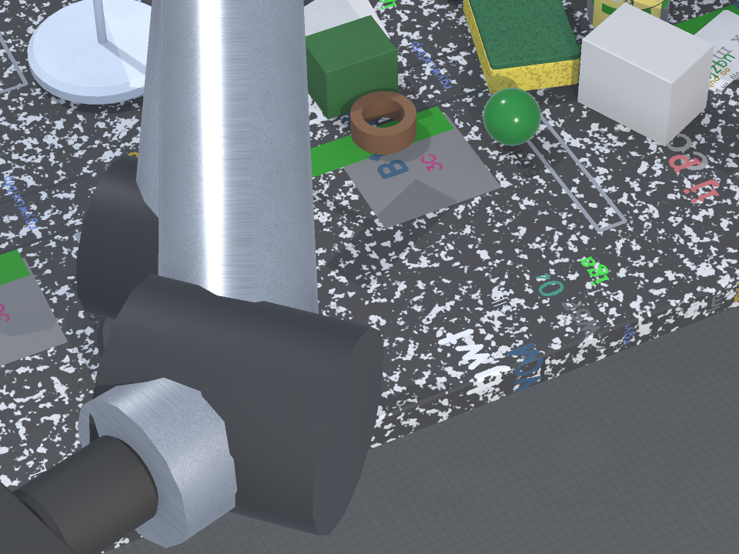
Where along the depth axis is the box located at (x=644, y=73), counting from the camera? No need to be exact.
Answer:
Around 5 ft.
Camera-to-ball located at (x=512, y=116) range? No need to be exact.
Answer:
Estimated at 5 ft.
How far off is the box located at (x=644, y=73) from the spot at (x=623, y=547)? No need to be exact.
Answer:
That's roughly 2 ft.
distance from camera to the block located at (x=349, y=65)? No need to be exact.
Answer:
The camera is 5 ft from the block located at (x=349, y=65).
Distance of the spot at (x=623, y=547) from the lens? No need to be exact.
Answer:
The spot at (x=623, y=547) sits about 7 ft away.
